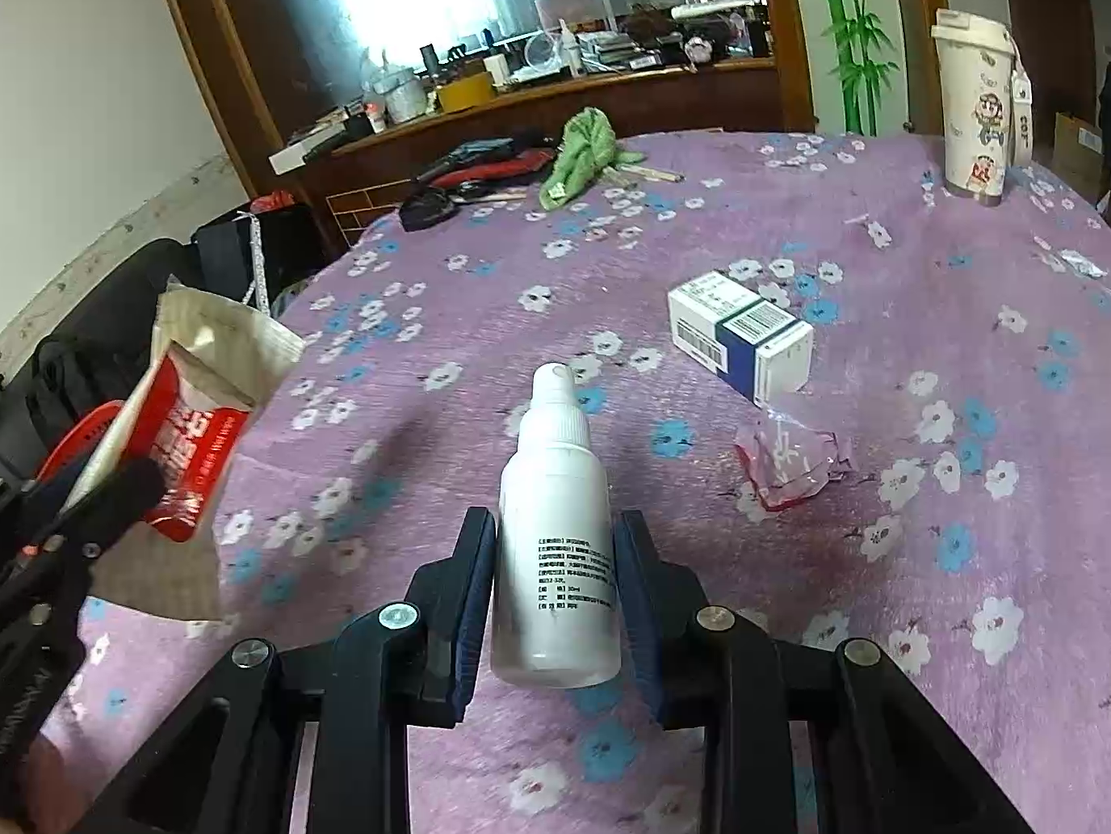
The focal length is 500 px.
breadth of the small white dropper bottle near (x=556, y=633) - 27 millimetres
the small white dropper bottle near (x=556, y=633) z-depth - 95 millimetres
